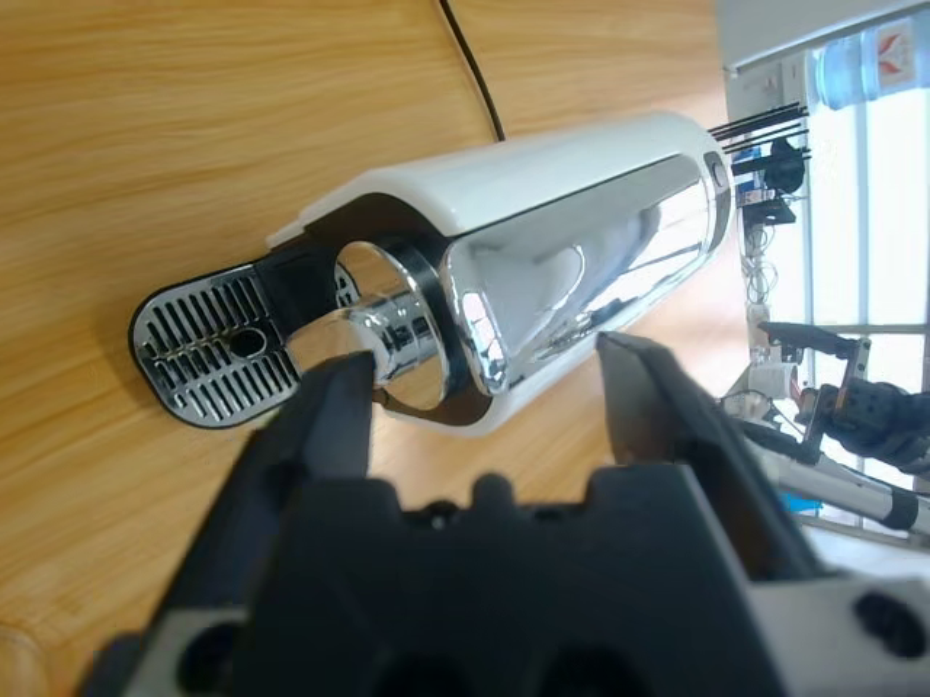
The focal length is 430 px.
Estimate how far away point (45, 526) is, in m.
0.22
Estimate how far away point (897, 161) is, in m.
1.47
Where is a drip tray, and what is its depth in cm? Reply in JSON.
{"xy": [211, 355], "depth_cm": 24.3}
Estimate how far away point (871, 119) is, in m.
1.47
